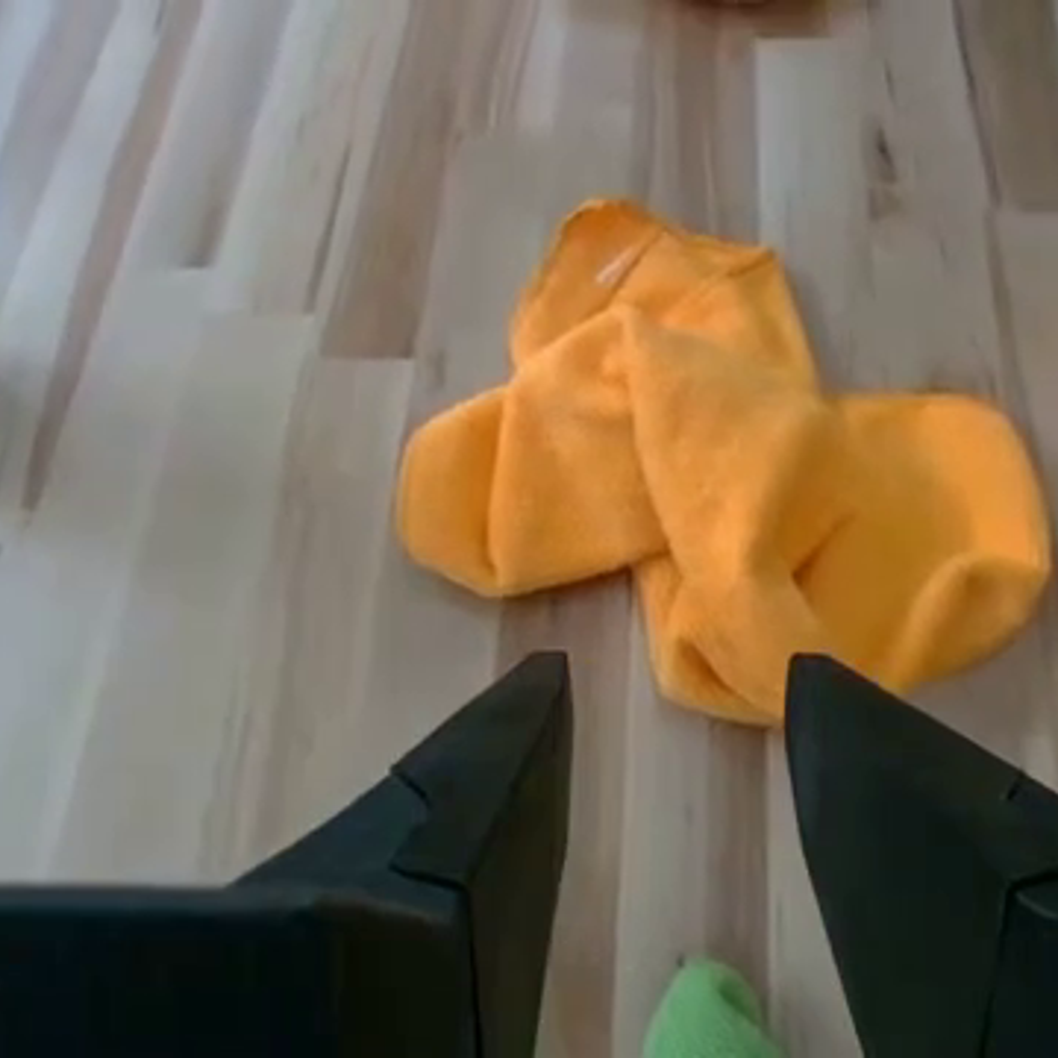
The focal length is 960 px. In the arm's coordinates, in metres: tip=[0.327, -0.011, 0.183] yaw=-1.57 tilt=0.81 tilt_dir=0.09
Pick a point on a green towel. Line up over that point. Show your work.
Green towel: pixel (709, 994)
Going straight down, the gripper lands at: (700, 892)
Offset right in the image ≈ 0.002 m
Offset up in the image ≈ -0.029 m
Image right, in the arm's axes = (cos(yaw), sin(yaw)) = (cos(-1.57), sin(-1.57)) = (0.001, -1.000)
Image up, in the arm's axes = (-sin(yaw), cos(yaw)) = (1.000, 0.001)
Move = offset right × image right + offset up × image up = 0.002 × (0.001, -1.000) + (-0.029) × (1.000, 0.001) = (-0.029, -0.002) m
New position = tip + move = (0.327, -0.011) + (-0.029, -0.002) = (0.298, -0.013) m
Length of the move = √((-0.029)² + (-0.002)²) = 0.029 m
Lined up before the move (within 0.02 m)? 0.029 ≥ 0.02, so no
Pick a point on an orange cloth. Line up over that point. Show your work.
Orange cloth: pixel (821, 524)
Going straight down, the gripper lands at: (700, 892)
Offset right in the image ≈ 0.043 m
Offset up in the image ≈ 0.106 m
Image right, in the arm's axes = (cos(yaw), sin(yaw)) = (cos(-1.57), sin(-1.57)) = (0.001, -1.000)
Image up, in the arm's axes = (-sin(yaw), cos(yaw)) = (1.000, 0.001)
Move = offset right × image right + offset up × image up = 0.043 × (0.001, -1.000) + 0.106 × (1.000, 0.001) = (0.106, -0.043) m
New position = tip + move = (0.327, -0.011) + (0.106, -0.043) = (0.433, -0.054) m
Length of the move = √(0.106² + (-0.043)²) = 0.114 m
Lined up before the move (within 0.02 m)? 0.114 ≥ 0.02, so no
